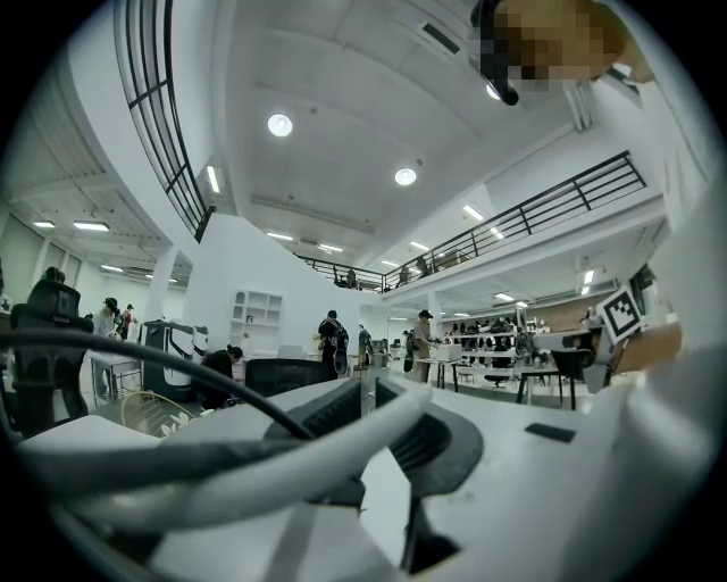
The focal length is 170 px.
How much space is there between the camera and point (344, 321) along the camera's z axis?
4.16 meters

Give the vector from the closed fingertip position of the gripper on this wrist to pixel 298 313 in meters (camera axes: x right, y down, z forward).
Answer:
(-1.451, 0.401, 3.438)

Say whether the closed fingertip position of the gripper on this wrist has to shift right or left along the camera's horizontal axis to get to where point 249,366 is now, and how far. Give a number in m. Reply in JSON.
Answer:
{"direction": "left", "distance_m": 0.666}

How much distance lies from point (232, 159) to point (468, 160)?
625.2cm

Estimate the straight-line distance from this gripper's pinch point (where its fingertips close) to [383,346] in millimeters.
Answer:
7337

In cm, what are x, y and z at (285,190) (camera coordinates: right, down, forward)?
(-283.8, -366.8, 528.6)

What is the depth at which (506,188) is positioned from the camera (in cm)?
304.8

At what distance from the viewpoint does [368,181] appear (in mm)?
4979

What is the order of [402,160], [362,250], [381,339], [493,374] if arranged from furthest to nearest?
[362,250]
[381,339]
[402,160]
[493,374]

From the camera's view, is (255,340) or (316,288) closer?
(255,340)

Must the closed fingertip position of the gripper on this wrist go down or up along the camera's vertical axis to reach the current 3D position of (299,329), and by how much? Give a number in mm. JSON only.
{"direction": "down", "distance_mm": 734}

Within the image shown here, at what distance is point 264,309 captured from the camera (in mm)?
3188

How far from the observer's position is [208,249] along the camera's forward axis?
9.509 feet

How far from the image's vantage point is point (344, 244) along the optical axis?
8.65 m

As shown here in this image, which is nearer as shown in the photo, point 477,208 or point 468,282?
point 468,282

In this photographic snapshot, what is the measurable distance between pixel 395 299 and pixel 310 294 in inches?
119.34

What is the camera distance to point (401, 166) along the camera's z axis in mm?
4324

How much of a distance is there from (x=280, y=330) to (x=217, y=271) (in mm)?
1838

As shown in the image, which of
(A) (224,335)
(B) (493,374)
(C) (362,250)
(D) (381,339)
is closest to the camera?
(A) (224,335)

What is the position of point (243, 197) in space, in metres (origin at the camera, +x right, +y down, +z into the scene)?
(-4.280, -3.370, 4.836)

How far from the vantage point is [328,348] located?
10.012ft

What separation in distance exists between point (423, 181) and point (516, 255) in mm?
3659

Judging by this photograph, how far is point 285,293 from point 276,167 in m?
4.22

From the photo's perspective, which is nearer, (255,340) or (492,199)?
(255,340)

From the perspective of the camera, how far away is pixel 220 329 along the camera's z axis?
8.791ft

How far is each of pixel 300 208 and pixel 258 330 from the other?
519.0 cm

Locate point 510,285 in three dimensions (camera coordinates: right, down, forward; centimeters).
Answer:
(391.8, -17.2, 377.0)
